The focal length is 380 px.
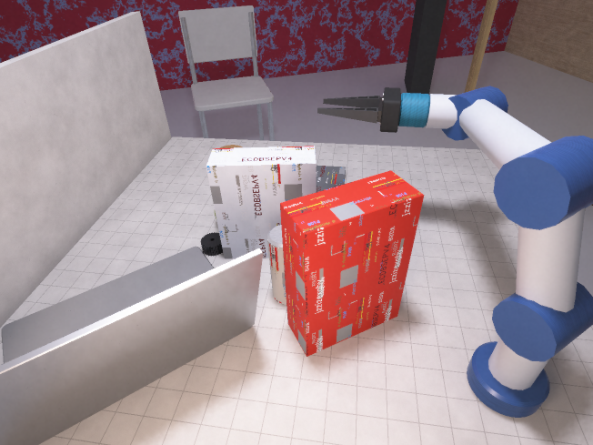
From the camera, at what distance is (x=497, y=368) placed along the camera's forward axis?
18.63 inches

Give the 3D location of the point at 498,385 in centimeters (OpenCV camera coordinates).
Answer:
(25.3, 20.4, 47.4)

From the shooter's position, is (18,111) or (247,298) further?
(18,111)

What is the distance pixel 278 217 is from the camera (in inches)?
25.90

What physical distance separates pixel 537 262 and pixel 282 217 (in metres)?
0.273

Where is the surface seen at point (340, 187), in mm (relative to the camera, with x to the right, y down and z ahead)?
(55, -44, 477)

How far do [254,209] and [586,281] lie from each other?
1.625 m

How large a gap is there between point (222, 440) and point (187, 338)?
130mm

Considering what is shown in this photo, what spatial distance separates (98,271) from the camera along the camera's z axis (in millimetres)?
701

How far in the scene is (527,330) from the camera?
39.9cm

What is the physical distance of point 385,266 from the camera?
0.508 meters

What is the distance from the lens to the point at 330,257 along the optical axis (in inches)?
17.66

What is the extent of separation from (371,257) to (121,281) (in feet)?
1.455

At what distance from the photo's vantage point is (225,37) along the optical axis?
223.5 centimetres

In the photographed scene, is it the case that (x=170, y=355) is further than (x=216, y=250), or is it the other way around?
(x=216, y=250)

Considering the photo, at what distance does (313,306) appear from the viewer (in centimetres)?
48.7
